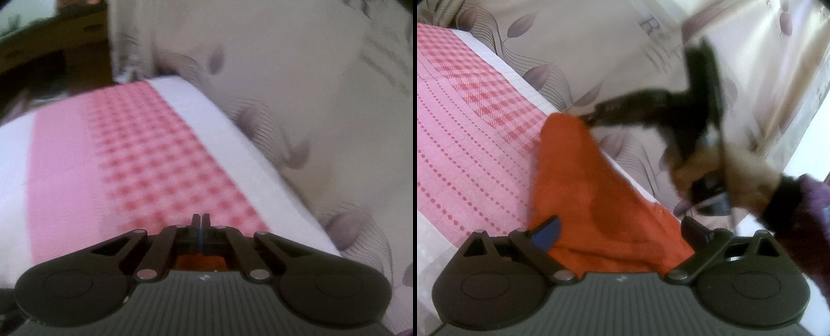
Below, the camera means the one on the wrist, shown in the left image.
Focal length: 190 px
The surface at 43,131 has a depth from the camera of 31 centimeters.
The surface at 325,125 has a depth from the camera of 19 centimeters.
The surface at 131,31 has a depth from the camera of 61 centimeters.
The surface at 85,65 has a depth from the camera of 66 centimeters.
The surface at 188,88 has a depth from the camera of 47 centimeters.
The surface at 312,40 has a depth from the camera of 15 centimeters.
